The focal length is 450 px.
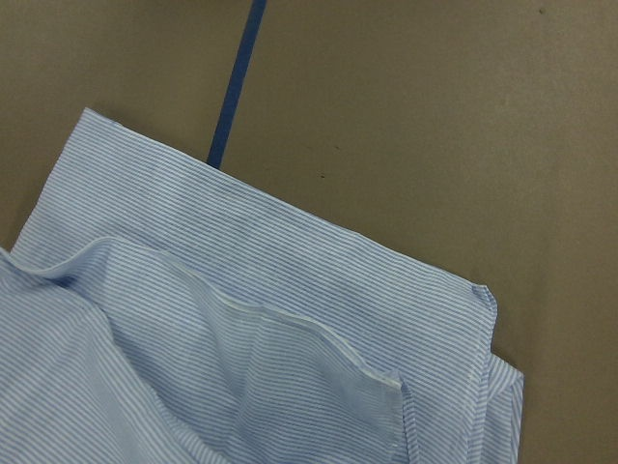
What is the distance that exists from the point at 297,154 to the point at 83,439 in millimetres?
211

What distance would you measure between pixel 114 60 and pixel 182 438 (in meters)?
0.255

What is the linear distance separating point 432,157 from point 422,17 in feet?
0.315

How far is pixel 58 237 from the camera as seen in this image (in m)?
0.288

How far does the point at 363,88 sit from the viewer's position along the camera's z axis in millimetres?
292

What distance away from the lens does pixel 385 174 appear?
0.280 meters

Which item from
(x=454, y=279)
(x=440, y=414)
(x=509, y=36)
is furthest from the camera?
(x=509, y=36)

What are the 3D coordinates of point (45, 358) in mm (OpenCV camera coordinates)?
(-160, 77, 269)

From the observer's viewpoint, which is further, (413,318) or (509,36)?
(509,36)

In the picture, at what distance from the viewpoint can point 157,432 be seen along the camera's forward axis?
9.54 inches

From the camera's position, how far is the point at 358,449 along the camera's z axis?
0.238 metres

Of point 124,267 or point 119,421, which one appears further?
point 124,267

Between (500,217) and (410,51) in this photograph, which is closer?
(500,217)

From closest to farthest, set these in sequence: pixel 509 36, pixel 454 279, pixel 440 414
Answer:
pixel 440 414, pixel 454 279, pixel 509 36

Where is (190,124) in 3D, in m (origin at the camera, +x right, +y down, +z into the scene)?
(-0.081, -0.072, 0.302)

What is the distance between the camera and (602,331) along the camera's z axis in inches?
9.89

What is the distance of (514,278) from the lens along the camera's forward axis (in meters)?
0.261

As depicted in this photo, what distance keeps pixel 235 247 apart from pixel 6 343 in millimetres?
152

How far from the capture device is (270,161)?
291mm

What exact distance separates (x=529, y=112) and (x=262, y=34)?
18.2 cm

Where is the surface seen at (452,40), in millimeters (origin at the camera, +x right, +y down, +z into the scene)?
(93, -124, 290)

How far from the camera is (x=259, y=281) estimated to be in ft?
0.882

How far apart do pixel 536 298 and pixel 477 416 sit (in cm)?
7.6
